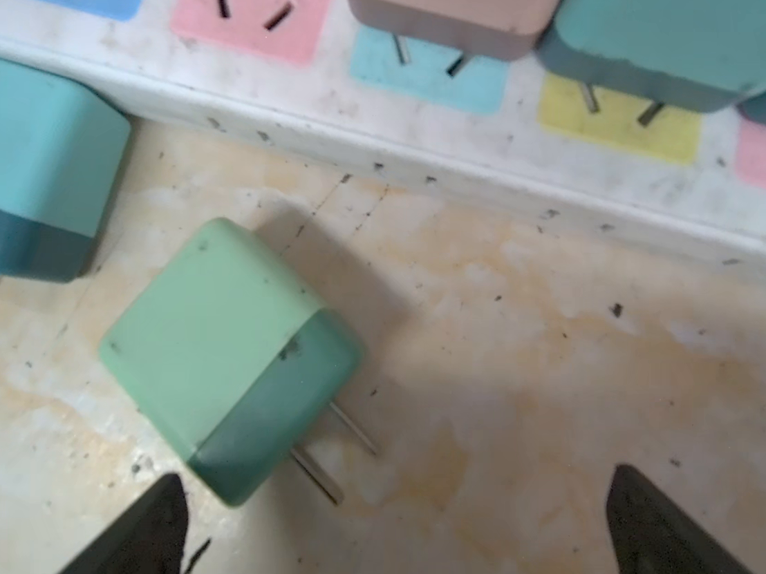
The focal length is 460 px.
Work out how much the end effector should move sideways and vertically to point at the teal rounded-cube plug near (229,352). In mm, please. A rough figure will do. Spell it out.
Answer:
thirty-five millimetres to the left, twenty-three millimetres up
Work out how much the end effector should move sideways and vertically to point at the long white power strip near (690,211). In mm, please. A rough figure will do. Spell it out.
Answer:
sixty-five millimetres to the right, forty-eight millimetres up
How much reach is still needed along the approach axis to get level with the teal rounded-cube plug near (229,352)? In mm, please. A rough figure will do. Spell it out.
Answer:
sixteen millimetres
